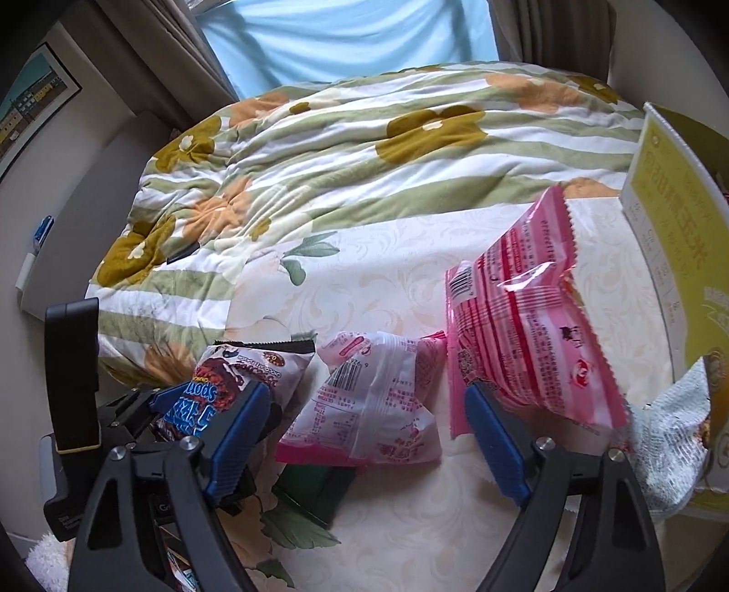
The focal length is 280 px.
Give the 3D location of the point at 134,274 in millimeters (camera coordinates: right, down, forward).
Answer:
(-673, -104, 599)

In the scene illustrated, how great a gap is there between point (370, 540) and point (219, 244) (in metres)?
0.683

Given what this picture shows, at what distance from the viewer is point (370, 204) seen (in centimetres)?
52.1

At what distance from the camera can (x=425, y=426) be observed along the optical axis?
14.3 cm

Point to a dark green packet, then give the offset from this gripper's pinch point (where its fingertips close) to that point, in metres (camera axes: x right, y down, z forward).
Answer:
(319, 487), offset (-0.033, 0.084, 0.031)

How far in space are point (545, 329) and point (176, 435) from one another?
7.82 inches

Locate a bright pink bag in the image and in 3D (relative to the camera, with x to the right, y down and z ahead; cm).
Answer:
(524, 328), at (6.6, 0.8, 10.4)

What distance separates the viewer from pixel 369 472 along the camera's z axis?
15.9 cm

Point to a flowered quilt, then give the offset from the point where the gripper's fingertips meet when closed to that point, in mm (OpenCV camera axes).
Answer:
(365, 150), offset (-4, -418, 463)

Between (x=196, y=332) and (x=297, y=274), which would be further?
(x=196, y=332)

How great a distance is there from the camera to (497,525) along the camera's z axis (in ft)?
0.391

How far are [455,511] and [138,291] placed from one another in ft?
2.706

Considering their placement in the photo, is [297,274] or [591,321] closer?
[591,321]

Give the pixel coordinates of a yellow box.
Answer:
[674,219]

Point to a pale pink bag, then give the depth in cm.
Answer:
(365, 405), 13.6 cm

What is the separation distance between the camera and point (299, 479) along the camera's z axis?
6.49 inches

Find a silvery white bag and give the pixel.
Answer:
(669, 437)

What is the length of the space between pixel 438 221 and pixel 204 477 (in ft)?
0.781

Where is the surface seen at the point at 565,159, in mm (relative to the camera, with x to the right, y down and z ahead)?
(449, -340, 439)

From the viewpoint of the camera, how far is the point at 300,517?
15.3 centimetres

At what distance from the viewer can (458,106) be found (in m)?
0.556

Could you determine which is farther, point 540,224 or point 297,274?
point 297,274

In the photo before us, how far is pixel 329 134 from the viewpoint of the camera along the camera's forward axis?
2.098 ft
